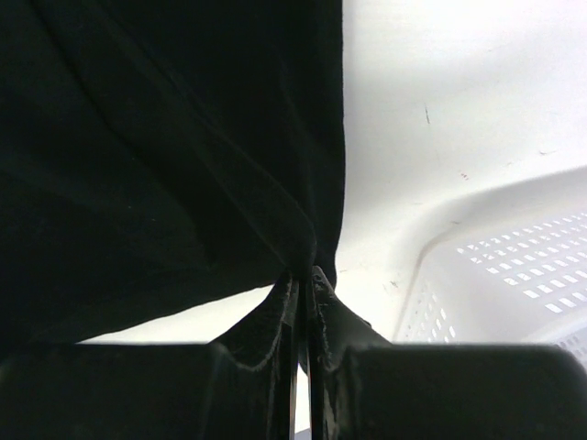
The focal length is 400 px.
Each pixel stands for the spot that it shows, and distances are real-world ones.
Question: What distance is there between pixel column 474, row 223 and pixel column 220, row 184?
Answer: 20.2 centimeters.

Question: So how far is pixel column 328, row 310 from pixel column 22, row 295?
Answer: 15.5 centimeters.

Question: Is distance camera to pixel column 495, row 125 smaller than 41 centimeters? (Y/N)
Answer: Y.

